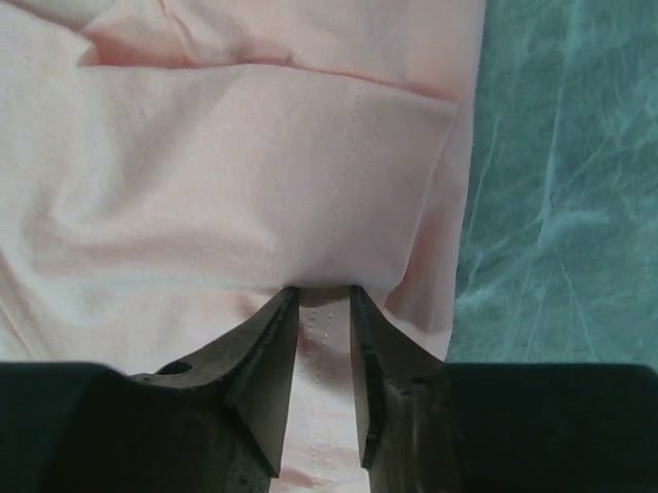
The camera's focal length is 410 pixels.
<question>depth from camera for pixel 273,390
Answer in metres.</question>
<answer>Roughly 0.100 m.</answer>
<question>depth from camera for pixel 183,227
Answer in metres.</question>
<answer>Roughly 0.137 m.</answer>
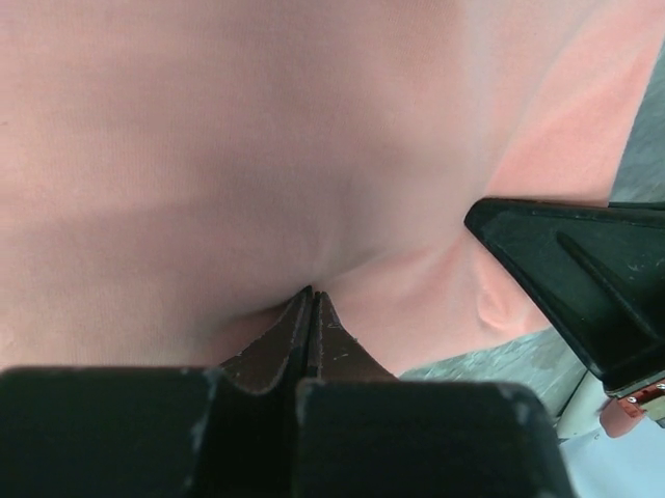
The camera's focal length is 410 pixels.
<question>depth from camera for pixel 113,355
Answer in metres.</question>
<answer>Roughly 0.124 m.</answer>
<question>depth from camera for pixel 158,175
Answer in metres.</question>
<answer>Roughly 0.104 m.</answer>
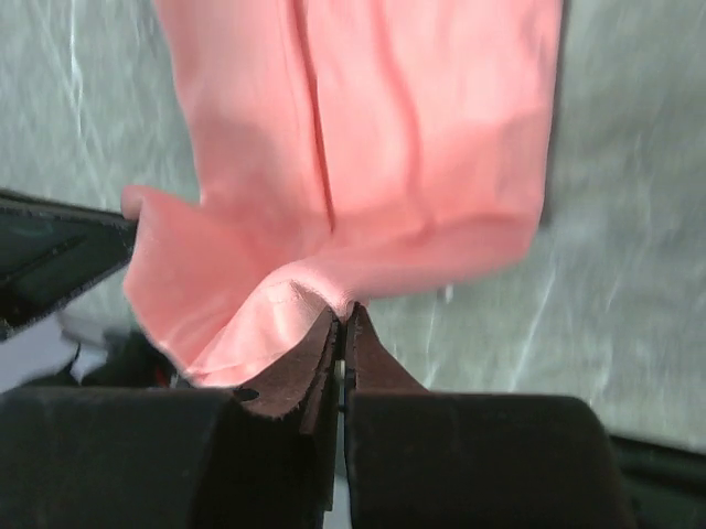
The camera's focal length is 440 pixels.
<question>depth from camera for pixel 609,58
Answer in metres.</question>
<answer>Roughly 0.144 m.</answer>
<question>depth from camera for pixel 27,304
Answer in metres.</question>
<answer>Roughly 0.211 m.</answer>
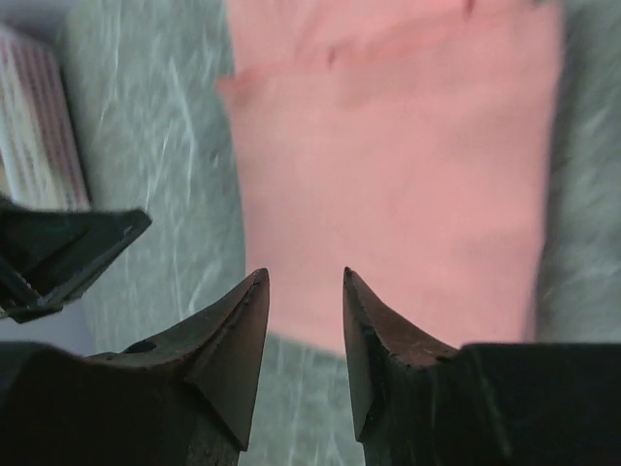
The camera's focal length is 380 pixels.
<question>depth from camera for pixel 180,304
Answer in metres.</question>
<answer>Roughly 0.473 m.</answer>
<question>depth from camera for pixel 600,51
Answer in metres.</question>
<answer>Roughly 0.179 m.</answer>
